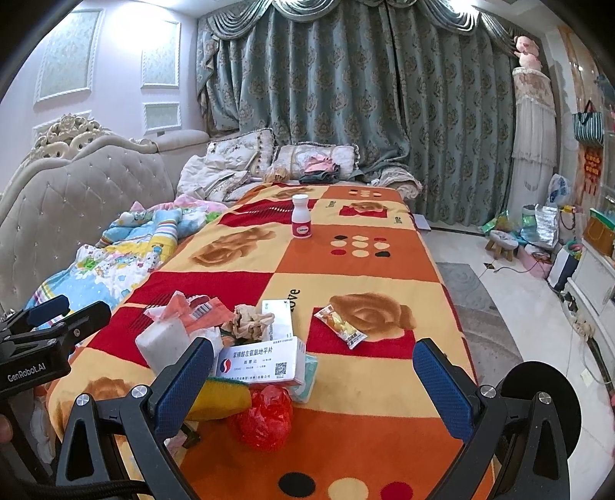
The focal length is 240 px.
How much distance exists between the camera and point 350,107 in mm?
1532

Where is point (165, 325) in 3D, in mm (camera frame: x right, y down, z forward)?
(-152, 54, 212)

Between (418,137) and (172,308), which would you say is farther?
(418,137)

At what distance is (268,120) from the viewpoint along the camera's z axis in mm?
1800

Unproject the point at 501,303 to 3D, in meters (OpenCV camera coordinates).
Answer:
(1.088, 0.168, 1.019)

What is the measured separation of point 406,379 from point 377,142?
188.1 centimetres

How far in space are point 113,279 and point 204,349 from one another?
0.827 m

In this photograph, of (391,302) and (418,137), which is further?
(418,137)

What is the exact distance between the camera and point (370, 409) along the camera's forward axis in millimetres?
227

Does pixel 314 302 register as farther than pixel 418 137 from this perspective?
No

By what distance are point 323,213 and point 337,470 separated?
27.54 inches

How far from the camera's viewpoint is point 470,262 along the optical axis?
54.56 inches

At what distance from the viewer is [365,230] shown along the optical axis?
0.627 m

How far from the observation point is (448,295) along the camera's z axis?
384 mm

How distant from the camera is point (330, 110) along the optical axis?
5.258ft

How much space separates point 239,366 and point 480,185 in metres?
2.478

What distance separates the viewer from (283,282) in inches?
17.41
